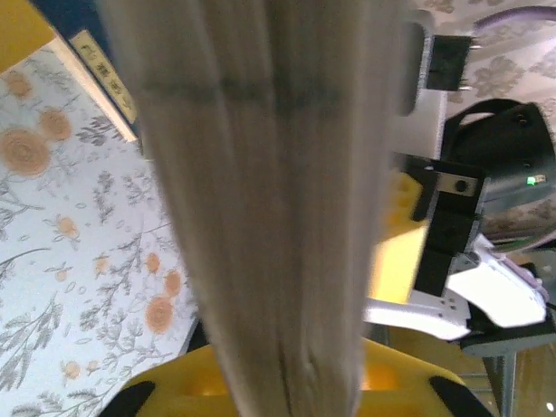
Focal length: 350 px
Looking through the camera, the surface at x=23, y=80 is about 11.4 inches away.
From the lens, the surface at x=493, y=128 is about 8.8 inches away.
Of the surface at x=18, y=367 and the surface at x=419, y=117, the one farther from the camera is the surface at x=18, y=367.
Depth-wise, of the surface at x=85, y=234 and the surface at x=8, y=283, the nearer is the surface at x=8, y=283.
The surface at x=493, y=128 and the surface at x=419, y=117 are 3.5 inches apart.
The distance between the lens and the surface at x=41, y=336 is 10.5 inches.
The estimated distance from the surface at x=41, y=336 to the surface at x=8, y=283 is 1.9 inches.
